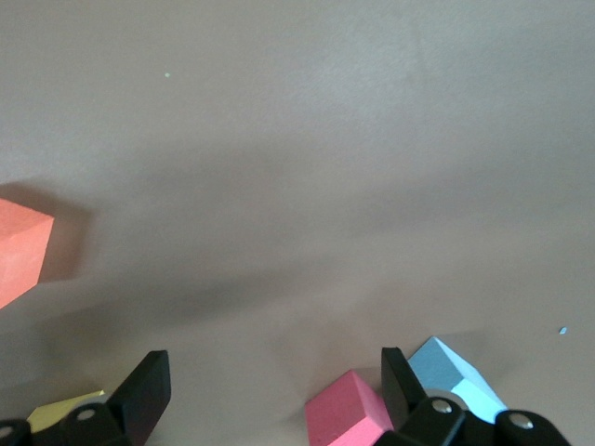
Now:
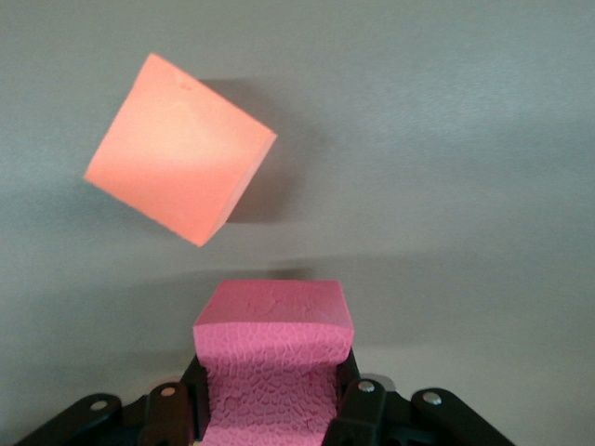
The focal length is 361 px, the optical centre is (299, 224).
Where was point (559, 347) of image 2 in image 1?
[314, 326]
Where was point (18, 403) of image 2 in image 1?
out of view
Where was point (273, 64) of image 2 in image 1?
[33, 168]
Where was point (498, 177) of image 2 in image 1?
[228, 217]
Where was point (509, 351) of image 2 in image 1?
[278, 335]
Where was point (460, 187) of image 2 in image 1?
[202, 228]
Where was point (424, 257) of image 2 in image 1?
[192, 282]
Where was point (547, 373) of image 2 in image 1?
[311, 346]
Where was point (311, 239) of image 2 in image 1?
[105, 284]
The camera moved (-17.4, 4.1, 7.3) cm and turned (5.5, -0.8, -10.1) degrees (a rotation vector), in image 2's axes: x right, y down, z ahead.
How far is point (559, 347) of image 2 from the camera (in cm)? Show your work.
In image 1: (314, 326)
Lens distortion: small
Corrected for the turn = (314, 326) rotated by (-5.5, 0.8, 10.1) degrees = (298, 366)
Parallax in x = 298 - 559 = -261 px
Pixels from centre = 298 - 299 = -1 px
Depth = (focal length * move right - pixels from centre * move ahead) / parallax = (361 * (-17.4) - (-1) * 7.3) / (-261) = (-6281.4 - (-7.3)) / (-261) = -6274.1 / (-261) = 24.0 cm
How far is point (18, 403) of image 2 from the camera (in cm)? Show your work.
In image 1: out of view, so can't triangulate
Depth ~ 24.1 cm
